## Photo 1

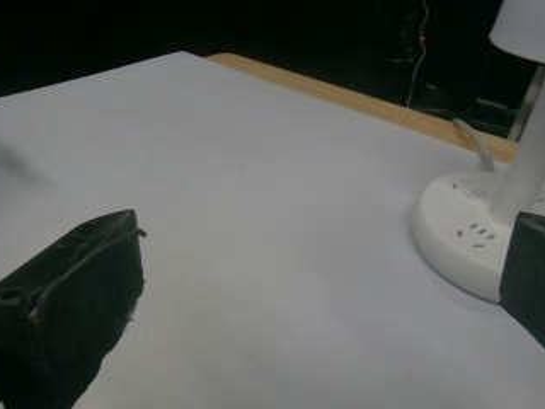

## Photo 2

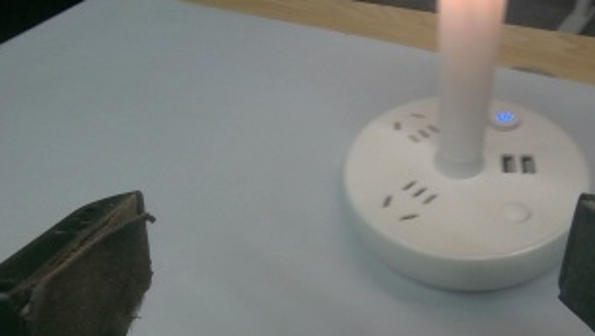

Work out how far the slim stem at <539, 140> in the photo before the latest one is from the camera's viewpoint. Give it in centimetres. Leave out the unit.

20.7

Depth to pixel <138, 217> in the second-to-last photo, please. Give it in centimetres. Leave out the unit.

29.7

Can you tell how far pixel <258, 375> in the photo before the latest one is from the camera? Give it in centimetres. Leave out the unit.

19.4

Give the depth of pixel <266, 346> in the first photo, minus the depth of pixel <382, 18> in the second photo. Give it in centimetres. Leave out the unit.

-22.3

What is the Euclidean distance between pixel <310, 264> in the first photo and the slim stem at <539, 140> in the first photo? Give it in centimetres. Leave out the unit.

15.7

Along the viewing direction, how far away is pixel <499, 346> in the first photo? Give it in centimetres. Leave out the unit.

20.5

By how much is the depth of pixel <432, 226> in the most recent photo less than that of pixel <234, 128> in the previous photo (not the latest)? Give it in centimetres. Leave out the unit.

23.6

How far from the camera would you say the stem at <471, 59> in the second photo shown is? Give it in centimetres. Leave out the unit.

15.9

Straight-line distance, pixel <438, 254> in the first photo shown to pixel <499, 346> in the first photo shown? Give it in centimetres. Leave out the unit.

6.2

